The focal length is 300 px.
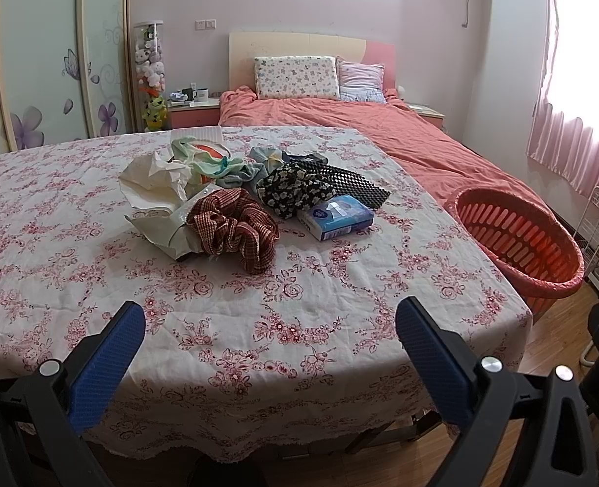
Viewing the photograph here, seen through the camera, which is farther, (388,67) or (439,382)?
(388,67)

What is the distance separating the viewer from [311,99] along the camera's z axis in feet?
7.134

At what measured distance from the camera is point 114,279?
245 mm

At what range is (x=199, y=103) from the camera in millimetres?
2095

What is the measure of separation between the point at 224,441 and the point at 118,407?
0.103m

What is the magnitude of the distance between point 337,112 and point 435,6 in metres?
1.856

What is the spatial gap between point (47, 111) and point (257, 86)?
155.4 cm

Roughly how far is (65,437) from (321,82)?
8.308 feet

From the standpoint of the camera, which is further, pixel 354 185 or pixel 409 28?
pixel 409 28

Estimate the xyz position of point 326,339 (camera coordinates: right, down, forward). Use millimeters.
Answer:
(21, 74, 223)

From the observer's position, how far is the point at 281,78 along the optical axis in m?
2.114

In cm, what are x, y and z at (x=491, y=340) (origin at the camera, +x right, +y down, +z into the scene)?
(18.4, 9.6, 23.7)

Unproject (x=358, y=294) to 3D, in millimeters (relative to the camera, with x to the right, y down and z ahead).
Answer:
(53, 45, 265)

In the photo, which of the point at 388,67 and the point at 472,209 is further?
the point at 388,67

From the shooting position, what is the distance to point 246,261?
0.896 feet

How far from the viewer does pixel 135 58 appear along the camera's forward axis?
6.050 feet

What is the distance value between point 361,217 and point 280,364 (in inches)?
7.56

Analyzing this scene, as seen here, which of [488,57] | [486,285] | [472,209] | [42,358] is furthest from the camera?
[488,57]

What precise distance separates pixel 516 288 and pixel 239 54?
8.225ft

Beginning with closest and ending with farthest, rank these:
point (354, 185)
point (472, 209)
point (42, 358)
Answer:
point (42, 358), point (354, 185), point (472, 209)

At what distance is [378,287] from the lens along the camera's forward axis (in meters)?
0.273

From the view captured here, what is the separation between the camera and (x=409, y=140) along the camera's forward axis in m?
1.578

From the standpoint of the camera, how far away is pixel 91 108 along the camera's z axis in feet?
4.745
